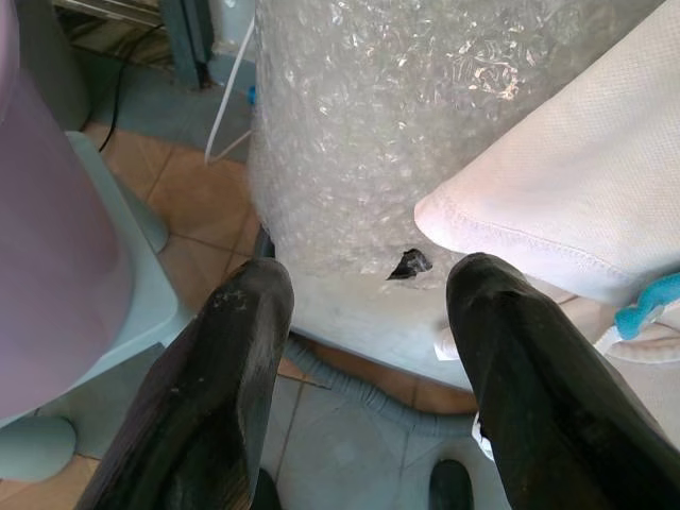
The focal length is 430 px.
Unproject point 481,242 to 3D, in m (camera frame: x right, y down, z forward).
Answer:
(0.055, -0.005, 0.174)

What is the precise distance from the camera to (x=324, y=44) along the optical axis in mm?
161

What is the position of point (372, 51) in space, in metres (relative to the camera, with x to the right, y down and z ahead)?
(0.010, -0.073, 0.154)

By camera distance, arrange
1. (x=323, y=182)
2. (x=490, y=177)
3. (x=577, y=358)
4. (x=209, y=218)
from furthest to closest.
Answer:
(x=209, y=218) > (x=323, y=182) > (x=490, y=177) > (x=577, y=358)

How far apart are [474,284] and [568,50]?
88mm

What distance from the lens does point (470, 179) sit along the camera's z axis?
159mm

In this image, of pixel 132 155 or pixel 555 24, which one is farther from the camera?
pixel 132 155

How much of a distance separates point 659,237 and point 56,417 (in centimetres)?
79.0

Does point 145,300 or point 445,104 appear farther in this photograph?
point 145,300

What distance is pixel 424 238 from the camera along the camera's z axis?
0.222m

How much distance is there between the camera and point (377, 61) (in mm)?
156

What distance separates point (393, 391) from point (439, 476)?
0.147 meters

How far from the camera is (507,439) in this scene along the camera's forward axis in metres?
0.073

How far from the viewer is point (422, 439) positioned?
28.82 inches

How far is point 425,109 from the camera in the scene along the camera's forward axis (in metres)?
0.164

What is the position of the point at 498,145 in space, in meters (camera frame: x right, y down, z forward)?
(0.054, -0.038, 0.150)

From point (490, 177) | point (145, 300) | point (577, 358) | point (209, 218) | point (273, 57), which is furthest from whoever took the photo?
point (209, 218)

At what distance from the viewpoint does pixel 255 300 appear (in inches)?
2.98

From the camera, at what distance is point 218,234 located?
82.7 centimetres

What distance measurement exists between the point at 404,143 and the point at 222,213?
71.0 centimetres

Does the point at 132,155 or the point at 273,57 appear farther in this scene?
the point at 132,155

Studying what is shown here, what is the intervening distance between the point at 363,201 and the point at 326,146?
0.034 meters

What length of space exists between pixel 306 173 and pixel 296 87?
0.156ft
